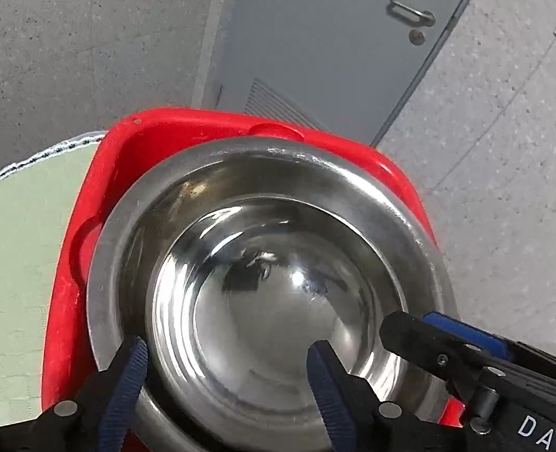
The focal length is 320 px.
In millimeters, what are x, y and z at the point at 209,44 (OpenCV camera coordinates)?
(-262, -769, 1201)

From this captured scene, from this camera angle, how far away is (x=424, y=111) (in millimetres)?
790

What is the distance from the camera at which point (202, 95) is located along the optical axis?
4.614 feet

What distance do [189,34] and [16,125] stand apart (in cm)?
72.8

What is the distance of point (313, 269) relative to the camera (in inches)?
7.35

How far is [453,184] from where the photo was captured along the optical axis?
2.691 ft

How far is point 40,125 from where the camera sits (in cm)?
83.3

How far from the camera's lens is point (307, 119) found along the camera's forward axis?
113.3cm

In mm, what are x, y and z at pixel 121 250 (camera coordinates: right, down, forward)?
(-72, 11, 139)

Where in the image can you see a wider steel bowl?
(119, 231)

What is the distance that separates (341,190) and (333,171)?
0.041ft

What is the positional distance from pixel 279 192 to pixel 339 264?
0.056 metres

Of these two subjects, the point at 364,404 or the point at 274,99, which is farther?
the point at 274,99

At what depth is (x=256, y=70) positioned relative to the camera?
3.853ft

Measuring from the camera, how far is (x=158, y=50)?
103.6 cm

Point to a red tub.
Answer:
(67, 315)

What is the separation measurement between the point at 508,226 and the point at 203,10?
1260mm

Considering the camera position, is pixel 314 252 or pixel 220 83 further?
pixel 220 83

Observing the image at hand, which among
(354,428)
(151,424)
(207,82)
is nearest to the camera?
(354,428)
